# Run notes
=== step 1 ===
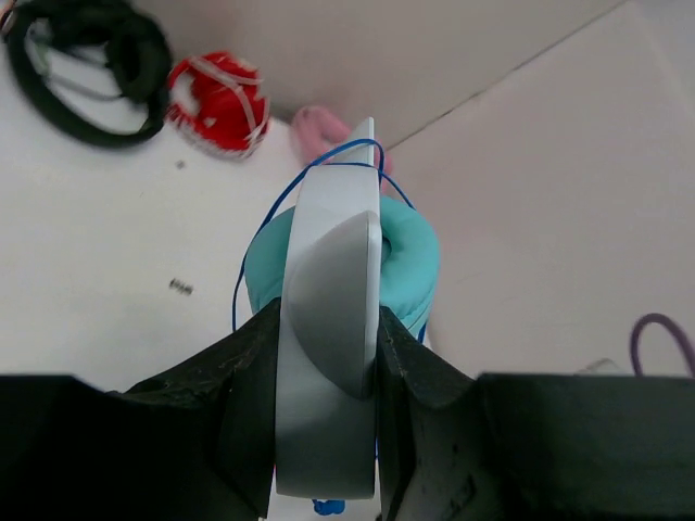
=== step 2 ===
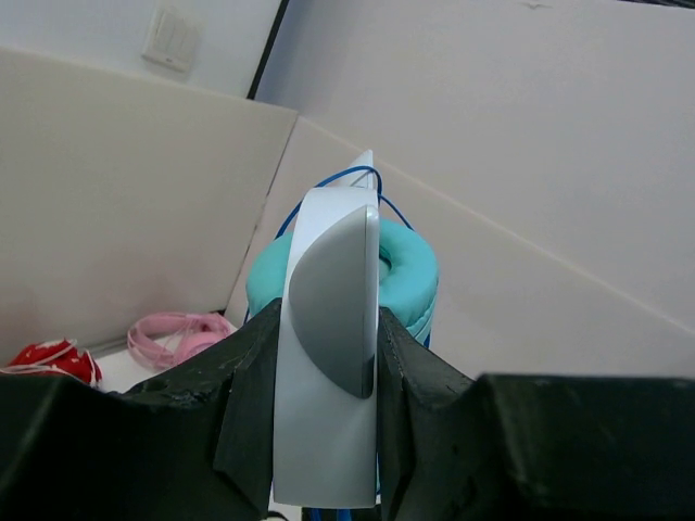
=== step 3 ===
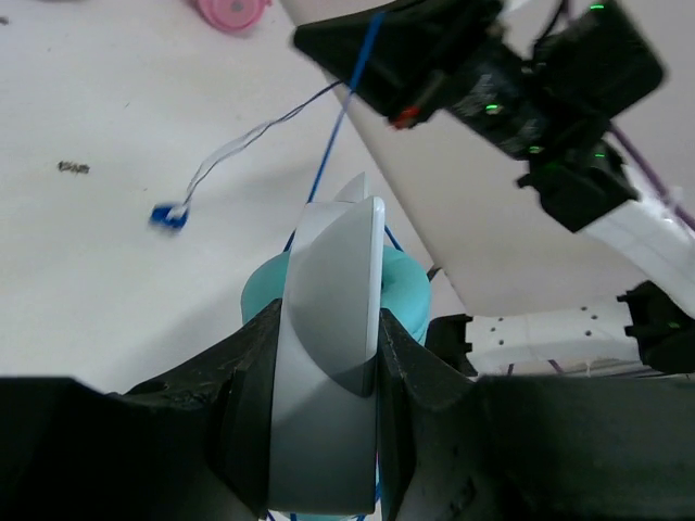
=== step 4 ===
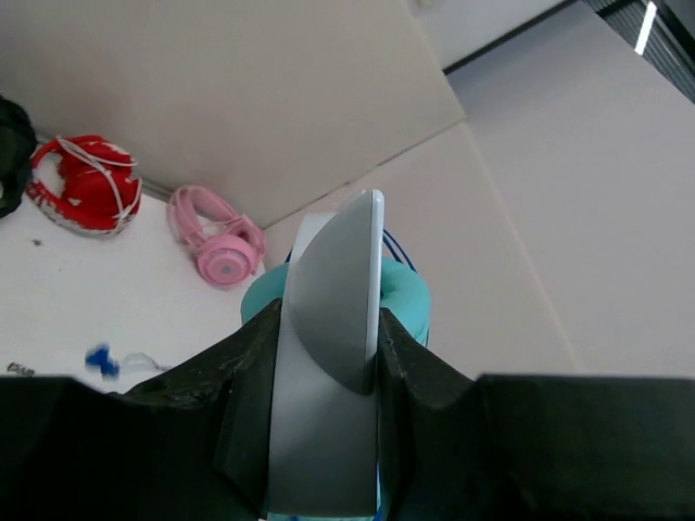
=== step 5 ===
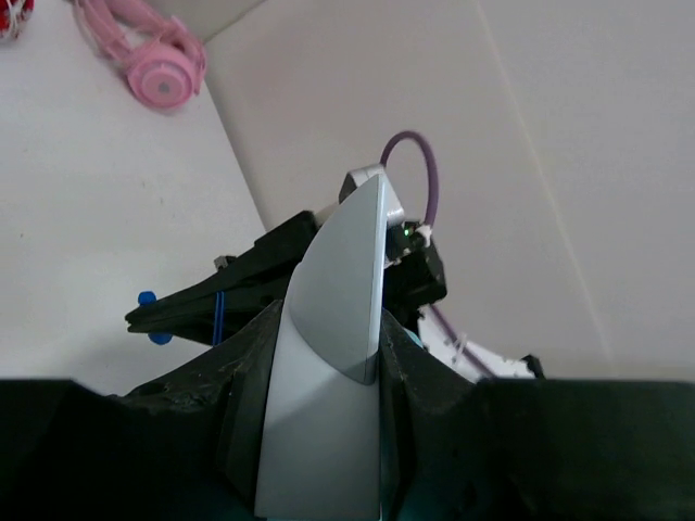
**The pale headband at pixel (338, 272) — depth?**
Roughly 126 mm.

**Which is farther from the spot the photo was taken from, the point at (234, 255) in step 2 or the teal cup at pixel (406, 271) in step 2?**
The point at (234, 255) in step 2 lies farther out.

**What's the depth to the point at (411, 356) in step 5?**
It's about 97 mm away.

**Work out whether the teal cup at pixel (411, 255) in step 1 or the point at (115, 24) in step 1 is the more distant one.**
Probably the point at (115, 24) in step 1.

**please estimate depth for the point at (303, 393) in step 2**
That's 118 mm.

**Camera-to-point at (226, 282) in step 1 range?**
It's roughly 532 mm from the lens.

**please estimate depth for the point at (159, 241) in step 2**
About 834 mm.

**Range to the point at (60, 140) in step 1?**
Depth: 430 mm.

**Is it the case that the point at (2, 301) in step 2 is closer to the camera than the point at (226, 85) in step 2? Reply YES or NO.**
YES

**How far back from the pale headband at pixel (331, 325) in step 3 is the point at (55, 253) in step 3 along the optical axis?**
Roughly 269 mm farther from the camera.

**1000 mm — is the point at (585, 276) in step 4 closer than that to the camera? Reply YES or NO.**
YES

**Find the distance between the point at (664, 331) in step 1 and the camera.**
About 655 mm from the camera.

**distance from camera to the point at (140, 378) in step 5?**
Its depth is about 532 mm.

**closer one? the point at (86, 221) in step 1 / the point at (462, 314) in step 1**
The closer one is the point at (86, 221) in step 1.

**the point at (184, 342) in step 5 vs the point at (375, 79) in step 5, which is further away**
The point at (375, 79) in step 5 lies farther out.

